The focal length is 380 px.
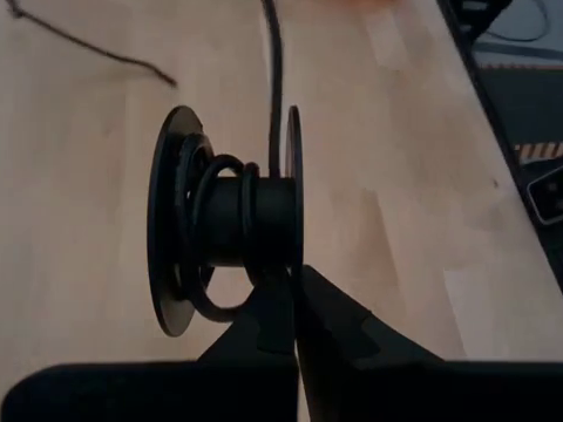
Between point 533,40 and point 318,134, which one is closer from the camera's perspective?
point 318,134

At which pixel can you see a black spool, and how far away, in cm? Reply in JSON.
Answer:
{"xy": [228, 220], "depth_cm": 11.0}

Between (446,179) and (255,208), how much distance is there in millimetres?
313

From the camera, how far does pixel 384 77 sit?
0.417m

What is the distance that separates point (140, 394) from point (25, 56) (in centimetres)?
37.8

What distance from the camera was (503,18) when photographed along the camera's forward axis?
2019mm

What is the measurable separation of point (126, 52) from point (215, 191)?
0.970 feet

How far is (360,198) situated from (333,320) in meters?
0.276

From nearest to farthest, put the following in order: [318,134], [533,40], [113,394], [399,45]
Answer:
[113,394] → [318,134] → [399,45] → [533,40]

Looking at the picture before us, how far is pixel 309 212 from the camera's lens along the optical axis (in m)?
0.319

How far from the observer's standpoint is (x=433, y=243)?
0.338m

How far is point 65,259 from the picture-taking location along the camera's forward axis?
0.251 metres

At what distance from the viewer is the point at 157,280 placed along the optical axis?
0.099 meters

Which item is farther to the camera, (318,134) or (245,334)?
(318,134)

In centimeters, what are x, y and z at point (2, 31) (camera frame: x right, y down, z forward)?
(-24.5, -15.9, 31.8)

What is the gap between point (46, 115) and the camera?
295 millimetres

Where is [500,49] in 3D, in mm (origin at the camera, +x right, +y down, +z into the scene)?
(1048, -775, 1879)

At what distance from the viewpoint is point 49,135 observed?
288mm
